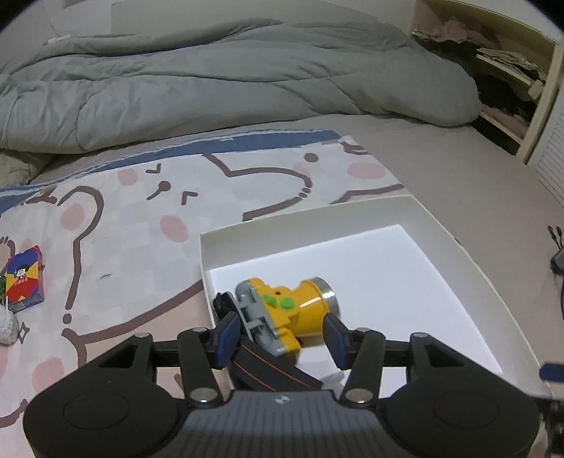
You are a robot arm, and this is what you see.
As the crow flies, the cartoon-print sheet at pixel (140, 218) to the grey duvet at pixel (211, 84) is 14.8 inches.
As the crow flies, the white box at pixel (454, 242) to point (275, 373) is 9.9 inches.
As the crow flies, point (230, 59) to point (346, 288) is 22.8 inches.
As the crow flies, point (318, 43) to point (223, 290) is 34.0 inches.
As the crow flies, point (498, 161) to point (389, 50) is 23.7 inches.
Checking the white box at pixel (454, 242) against the cartoon-print sheet at pixel (140, 218), the one with less depth is the white box.
The distance from the camera to point (346, 288) is 10.5 inches.
Between the grey duvet at pixel (211, 84) and point (223, 290), the lens is nearest to point (223, 290).
